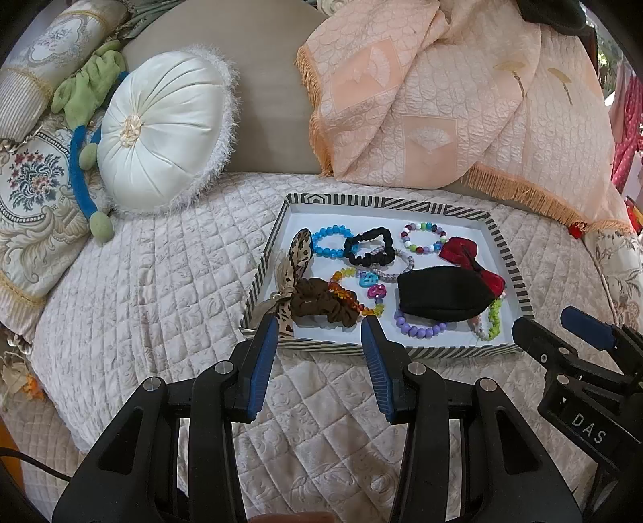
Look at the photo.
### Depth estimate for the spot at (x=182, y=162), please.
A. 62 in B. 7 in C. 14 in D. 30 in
C

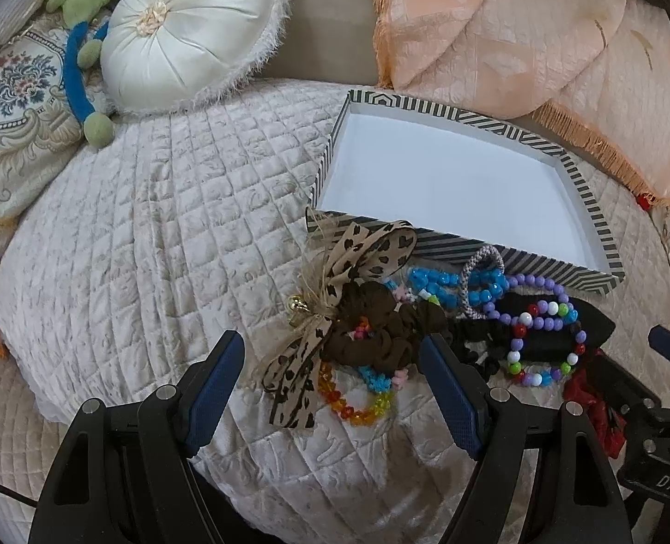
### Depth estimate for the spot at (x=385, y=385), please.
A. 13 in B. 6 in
B

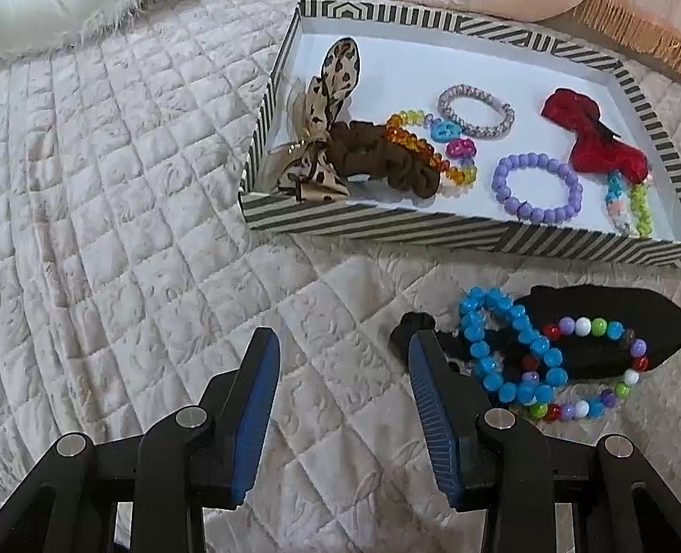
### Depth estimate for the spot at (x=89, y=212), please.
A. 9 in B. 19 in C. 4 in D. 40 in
A

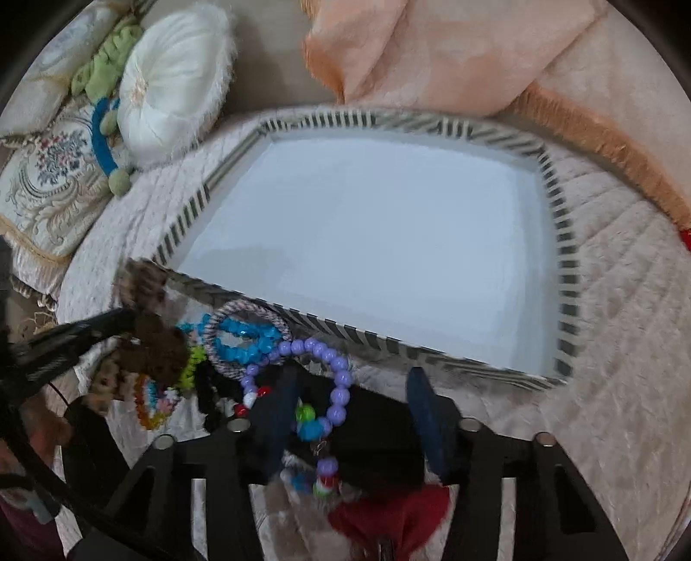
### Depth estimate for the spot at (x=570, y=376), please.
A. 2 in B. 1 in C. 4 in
C

